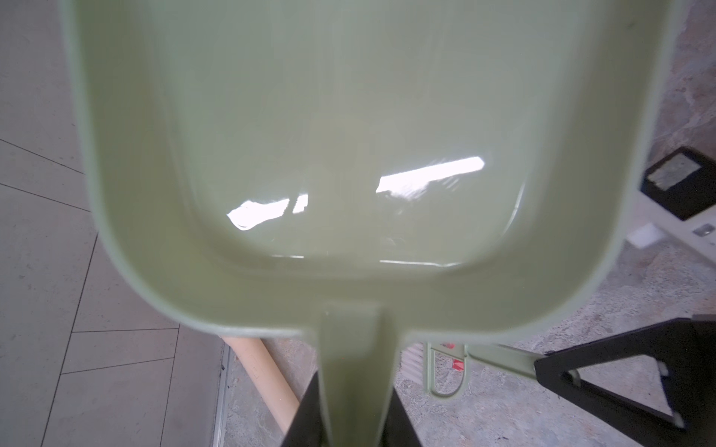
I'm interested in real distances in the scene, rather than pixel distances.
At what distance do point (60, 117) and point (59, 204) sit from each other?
0.083m

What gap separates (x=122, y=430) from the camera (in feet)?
0.836

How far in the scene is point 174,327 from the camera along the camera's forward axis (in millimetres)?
332

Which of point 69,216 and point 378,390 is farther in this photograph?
point 69,216

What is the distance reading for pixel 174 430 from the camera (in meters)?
0.306

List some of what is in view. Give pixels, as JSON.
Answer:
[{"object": "dustpan", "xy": [348, 155]}]

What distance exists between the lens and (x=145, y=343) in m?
0.296

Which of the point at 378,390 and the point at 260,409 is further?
the point at 260,409

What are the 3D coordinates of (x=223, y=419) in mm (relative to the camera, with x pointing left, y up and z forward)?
(198, -269, 344)

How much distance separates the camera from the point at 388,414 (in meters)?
0.068

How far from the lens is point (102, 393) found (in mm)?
248

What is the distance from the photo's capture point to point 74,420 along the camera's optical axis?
22.0 cm

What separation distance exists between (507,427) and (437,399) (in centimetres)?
7.1

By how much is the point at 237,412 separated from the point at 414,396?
24.6 centimetres

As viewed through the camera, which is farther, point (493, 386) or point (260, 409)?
point (260, 409)

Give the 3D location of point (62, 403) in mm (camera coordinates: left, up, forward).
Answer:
(285, -161, 216)

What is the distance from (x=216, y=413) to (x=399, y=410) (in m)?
0.428

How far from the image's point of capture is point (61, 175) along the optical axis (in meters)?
0.236
